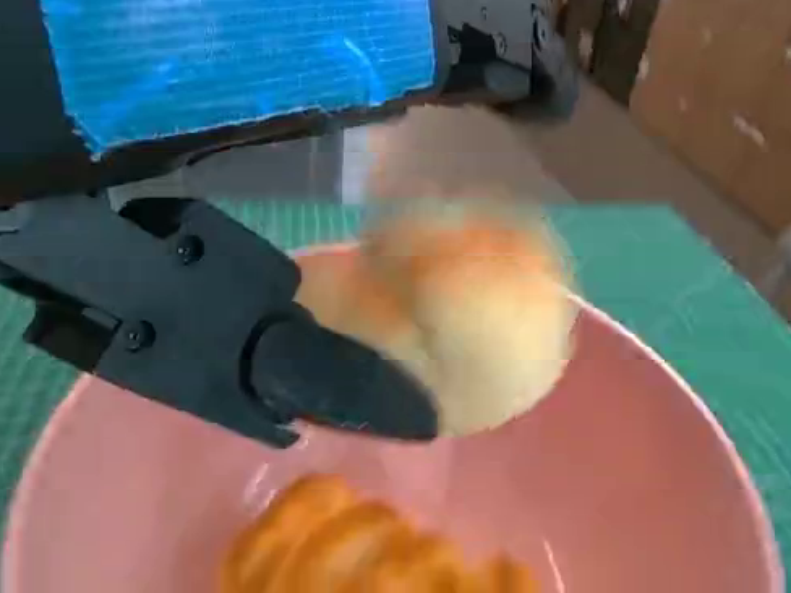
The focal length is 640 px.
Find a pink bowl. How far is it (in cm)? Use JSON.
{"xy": [616, 488], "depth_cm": 22.5}
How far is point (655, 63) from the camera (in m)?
2.498
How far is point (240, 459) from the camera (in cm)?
22.5
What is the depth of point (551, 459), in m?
0.248
